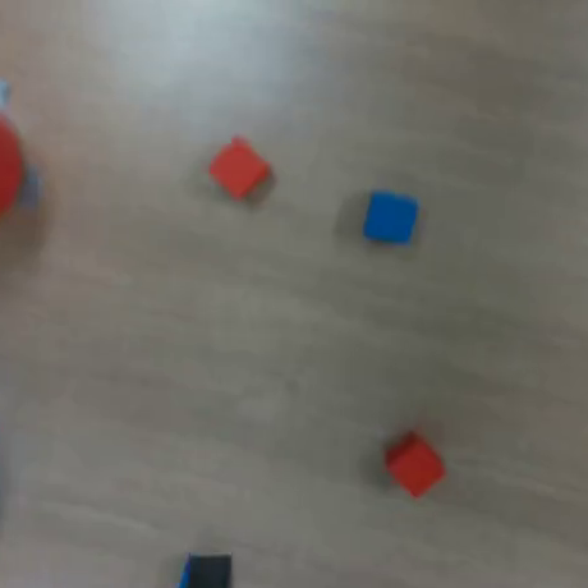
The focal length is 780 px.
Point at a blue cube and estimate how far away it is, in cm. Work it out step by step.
Position in the image: (390, 214)
Opposite edges: (366, 213), (414, 222)
Apparent size = √((414 - 366)² + (222 - 213)²) = 49 px
Actual size ≈ 2.7 cm
Distance = focal length · actual size / apparent size = 780 · 2.7 / 49 = 43.0 cm
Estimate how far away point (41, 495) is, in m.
0.511
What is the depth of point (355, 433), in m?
0.488
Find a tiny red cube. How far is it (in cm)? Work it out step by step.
Position in the image: (239, 169)
Opposite edges: (222, 151), (256, 184)
Apparent size = √((256 - 222)² + (184 - 151)²) = 47 px
Actual size ≈ 2.6 cm
Distance = focal length · actual size / apparent size = 780 · 2.6 / 47 = 43.1 cm
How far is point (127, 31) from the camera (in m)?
0.456
